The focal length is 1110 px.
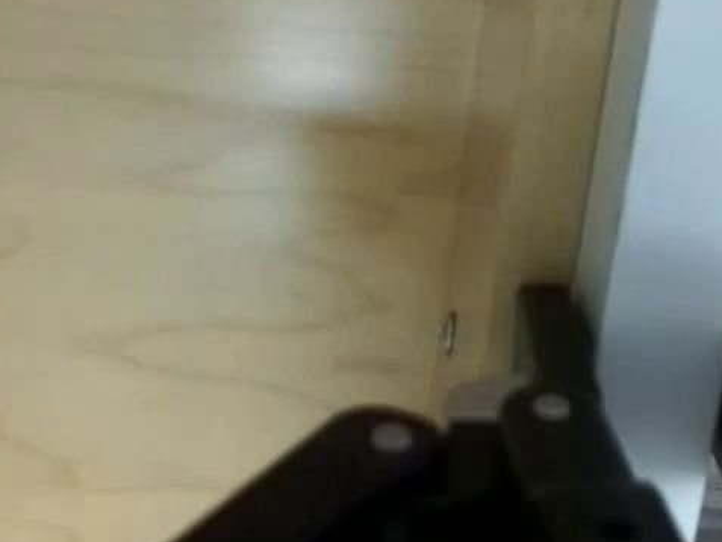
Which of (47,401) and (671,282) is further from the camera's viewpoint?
(47,401)

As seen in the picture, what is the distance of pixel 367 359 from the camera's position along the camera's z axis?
238mm

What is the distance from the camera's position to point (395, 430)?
12.1 cm

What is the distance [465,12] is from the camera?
0.218 metres

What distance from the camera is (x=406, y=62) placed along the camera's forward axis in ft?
0.724

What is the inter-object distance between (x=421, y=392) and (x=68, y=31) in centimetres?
10.3

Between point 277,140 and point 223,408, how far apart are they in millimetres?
59

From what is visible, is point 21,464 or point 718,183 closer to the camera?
point 718,183

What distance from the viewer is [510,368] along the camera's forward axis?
16.5cm

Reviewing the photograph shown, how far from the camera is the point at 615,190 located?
148mm

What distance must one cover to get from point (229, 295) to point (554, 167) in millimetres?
94

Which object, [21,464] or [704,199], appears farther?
[21,464]

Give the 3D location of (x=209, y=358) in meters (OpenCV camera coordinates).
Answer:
(-0.031, 0.018, 0.237)

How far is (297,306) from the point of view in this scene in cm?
23.4

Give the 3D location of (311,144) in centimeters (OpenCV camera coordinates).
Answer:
(-1.0, -2.6, 22.5)

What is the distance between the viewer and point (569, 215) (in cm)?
16.0

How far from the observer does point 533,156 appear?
0.161 meters

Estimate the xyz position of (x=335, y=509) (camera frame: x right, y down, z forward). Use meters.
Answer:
(-0.002, 0.023, 0.108)

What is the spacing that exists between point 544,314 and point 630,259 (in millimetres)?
15

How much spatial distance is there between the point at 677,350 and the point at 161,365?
0.401 ft

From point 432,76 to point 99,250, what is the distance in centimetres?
7.6
